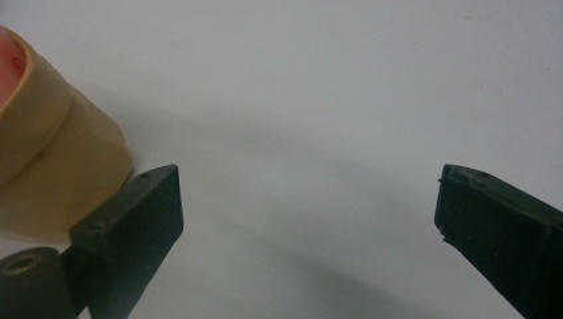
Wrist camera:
Operator: How far back from the lens is the spot at <133, 128>?
(A) 173 mm (B) 59 mm (C) 101 mm
Robot: A
Operator: Check whether the distance from the camera to the spot at <341, 72> exceeds 450 mm.
(A) Yes (B) No
Robot: B
Operator: Q: distance between the spot at <341, 72> and the spot at <133, 128>?
(A) 136 mm (B) 195 mm (C) 279 mm (D) 95 mm
Robot: A
Operator: Tell me by how much the spot at <206, 57> is farther from the camera than the spot at <412, 251>.
(A) 30 mm (B) 14 mm (C) 62 mm (D) 129 mm
Robot: C
Operator: Estimate how far from the lens the spot at <507, 39> is.
(A) 204 mm (B) 101 mm (C) 25 mm (D) 50 mm
Robot: A
Operator: Report the depth value at the spot at <529, 158>.
(A) 90 mm (B) 160 mm
Robot: B
Operator: How much distance lies between the spot at <529, 158> and the spot at <412, 251>, point to point?
(A) 187 mm (B) 21 mm (C) 44 mm (D) 91 mm
Robot: D
